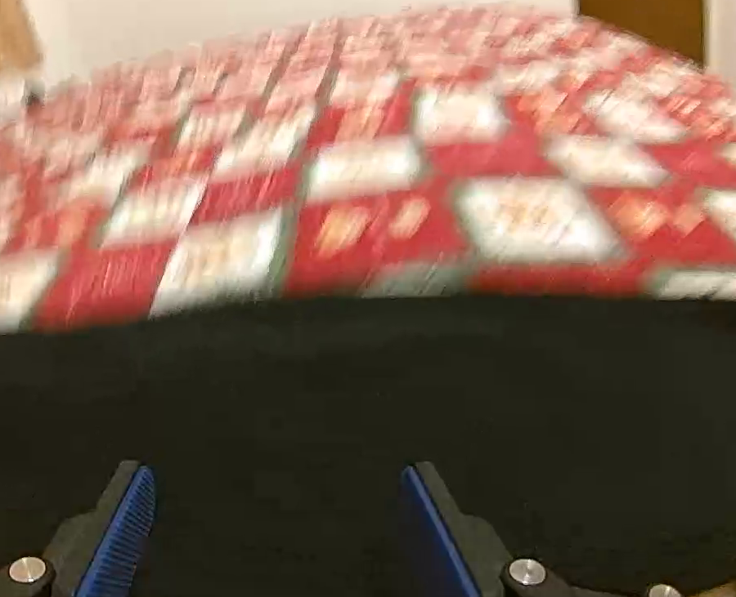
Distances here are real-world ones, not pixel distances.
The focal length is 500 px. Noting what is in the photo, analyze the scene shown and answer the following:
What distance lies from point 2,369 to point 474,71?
608 mm

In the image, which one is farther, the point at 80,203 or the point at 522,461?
the point at 80,203

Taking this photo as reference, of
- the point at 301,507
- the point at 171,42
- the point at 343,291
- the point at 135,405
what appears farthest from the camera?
the point at 171,42

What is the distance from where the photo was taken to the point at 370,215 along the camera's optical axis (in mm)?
302

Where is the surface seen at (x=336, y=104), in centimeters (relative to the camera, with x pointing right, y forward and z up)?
(-2.8, 52.3, 21.2)

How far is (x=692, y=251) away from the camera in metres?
0.255

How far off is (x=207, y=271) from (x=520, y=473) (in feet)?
0.677

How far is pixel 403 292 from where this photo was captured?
23.4cm

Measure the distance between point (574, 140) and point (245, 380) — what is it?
1.160 ft

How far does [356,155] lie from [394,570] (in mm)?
321

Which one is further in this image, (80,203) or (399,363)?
(80,203)

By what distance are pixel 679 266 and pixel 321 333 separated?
0.665 ft

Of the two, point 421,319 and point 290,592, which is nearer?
point 290,592

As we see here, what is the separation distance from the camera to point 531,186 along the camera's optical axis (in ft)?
1.048

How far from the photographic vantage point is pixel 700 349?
19.4cm

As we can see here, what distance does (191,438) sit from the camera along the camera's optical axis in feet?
0.578

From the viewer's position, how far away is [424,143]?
398 millimetres

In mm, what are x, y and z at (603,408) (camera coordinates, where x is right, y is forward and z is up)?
(92, 176, -40)

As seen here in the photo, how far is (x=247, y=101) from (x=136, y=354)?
0.519m

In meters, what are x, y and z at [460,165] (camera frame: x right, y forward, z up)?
(0.069, 0.351, 0.096)

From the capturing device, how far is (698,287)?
0.755 feet

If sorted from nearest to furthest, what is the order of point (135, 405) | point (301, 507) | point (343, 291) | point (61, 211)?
point (301, 507), point (135, 405), point (343, 291), point (61, 211)

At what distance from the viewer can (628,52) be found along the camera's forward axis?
742mm
